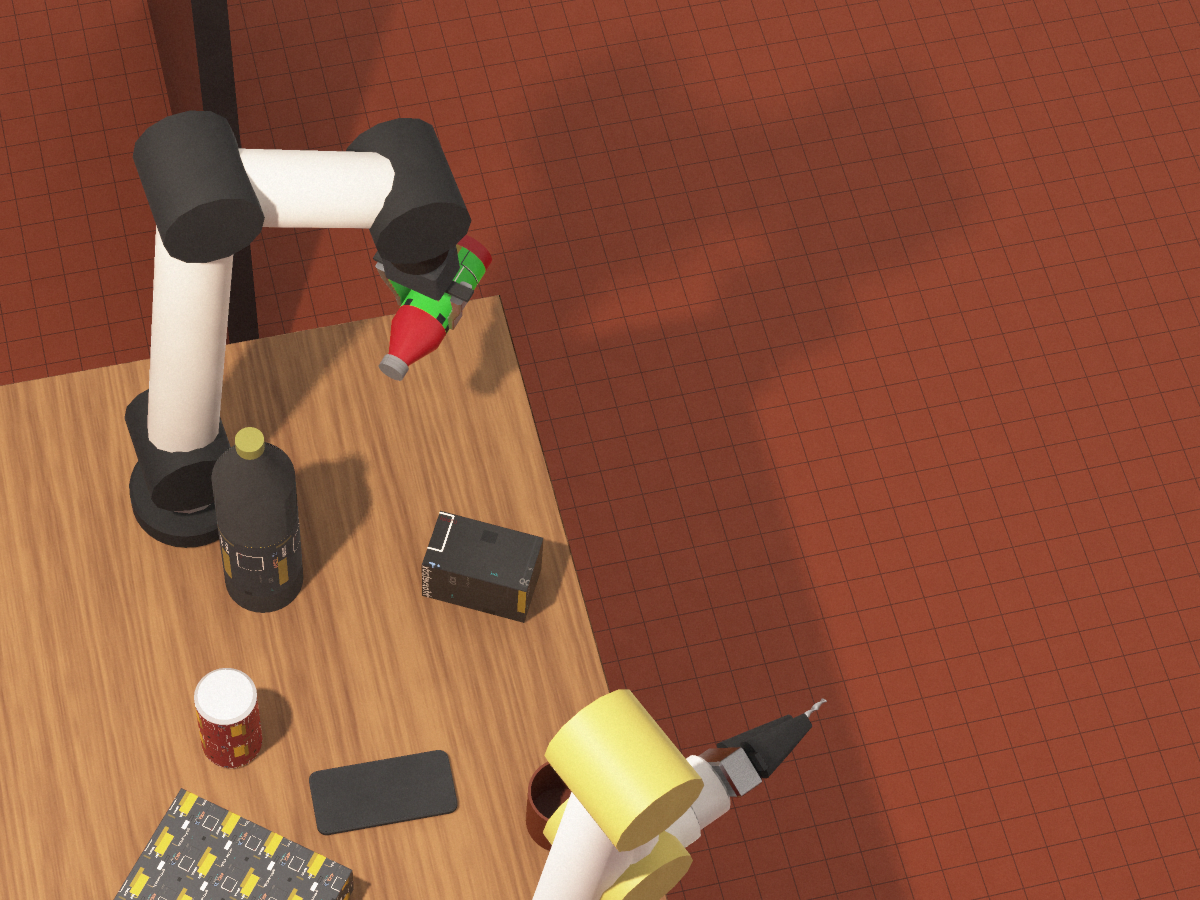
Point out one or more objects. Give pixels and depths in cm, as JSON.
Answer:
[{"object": "phone", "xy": [382, 792], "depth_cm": 307.7}, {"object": "bottle", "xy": [258, 523], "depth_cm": 300.6}]

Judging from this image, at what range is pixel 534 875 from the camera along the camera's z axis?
3.047 m

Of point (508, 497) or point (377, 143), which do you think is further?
point (508, 497)

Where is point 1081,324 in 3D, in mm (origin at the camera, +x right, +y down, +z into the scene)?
(760, -198, 4490)

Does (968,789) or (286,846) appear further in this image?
(968,789)

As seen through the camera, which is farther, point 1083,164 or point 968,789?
point 1083,164

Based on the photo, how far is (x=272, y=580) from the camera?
3.123 m

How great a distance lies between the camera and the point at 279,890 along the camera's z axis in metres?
2.964

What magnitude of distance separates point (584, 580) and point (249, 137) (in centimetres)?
95.7

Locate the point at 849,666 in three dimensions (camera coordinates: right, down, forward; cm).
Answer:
(36.6, 31.7, 416.9)

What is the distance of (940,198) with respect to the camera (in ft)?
15.082

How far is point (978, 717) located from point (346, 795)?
4.420 feet

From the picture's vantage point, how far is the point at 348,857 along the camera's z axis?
3047mm

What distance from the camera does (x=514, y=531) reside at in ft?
10.390

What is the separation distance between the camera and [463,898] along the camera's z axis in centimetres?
303.0

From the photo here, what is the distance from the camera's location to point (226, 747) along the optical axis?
9.968ft

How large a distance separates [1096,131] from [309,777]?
7.043 feet

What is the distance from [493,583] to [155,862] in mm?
477
